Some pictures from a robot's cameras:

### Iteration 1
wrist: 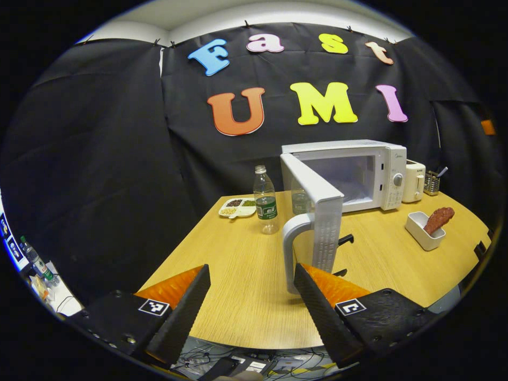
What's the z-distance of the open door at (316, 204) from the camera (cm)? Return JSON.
{"result_cm": 13.8}
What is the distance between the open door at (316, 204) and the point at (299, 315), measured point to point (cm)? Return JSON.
{"result_cm": 23.7}
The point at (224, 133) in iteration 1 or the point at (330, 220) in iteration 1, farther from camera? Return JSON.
{"result": "point at (224, 133) in iteration 1"}
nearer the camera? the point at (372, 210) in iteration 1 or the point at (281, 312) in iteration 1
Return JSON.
{"result": "point at (281, 312) in iteration 1"}

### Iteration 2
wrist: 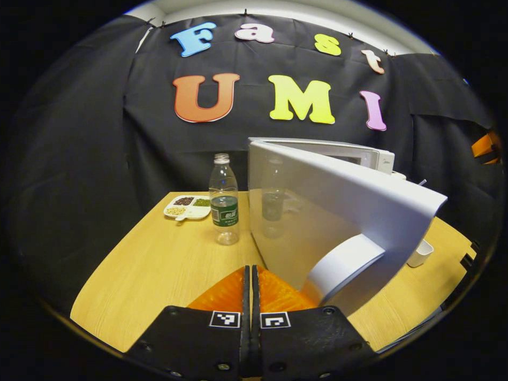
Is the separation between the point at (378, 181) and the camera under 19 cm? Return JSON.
{"result": true}
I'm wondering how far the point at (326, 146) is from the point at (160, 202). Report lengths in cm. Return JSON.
{"result_cm": 57.1}
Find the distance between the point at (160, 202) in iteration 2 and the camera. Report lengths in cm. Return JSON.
{"result_cm": 56.1}

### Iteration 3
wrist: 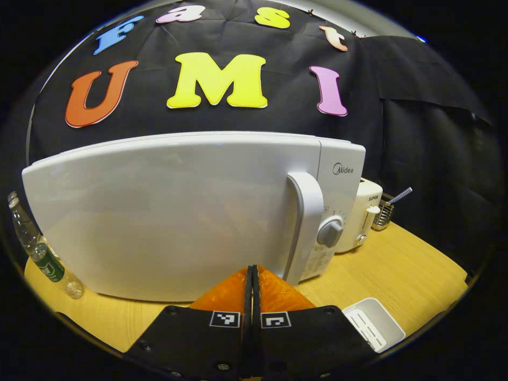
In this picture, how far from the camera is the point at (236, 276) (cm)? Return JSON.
{"result_cm": 11.7}
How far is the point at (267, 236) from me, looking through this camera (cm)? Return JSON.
{"result_cm": 14.6}
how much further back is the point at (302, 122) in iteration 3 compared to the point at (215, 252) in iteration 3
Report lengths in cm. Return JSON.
{"result_cm": 42.9}
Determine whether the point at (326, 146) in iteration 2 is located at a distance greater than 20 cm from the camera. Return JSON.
{"result": true}
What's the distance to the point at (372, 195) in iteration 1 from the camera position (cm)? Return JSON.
{"result_cm": 45.2}
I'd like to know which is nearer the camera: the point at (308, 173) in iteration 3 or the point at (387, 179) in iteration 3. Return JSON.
{"result": "point at (308, 173) in iteration 3"}
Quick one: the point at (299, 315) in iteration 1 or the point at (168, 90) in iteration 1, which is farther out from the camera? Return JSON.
{"result": "point at (168, 90) in iteration 1"}
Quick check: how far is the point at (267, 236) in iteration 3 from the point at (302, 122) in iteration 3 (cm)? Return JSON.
{"result_cm": 56.1}
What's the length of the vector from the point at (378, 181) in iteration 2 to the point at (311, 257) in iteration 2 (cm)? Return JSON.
{"result_cm": 10.1}
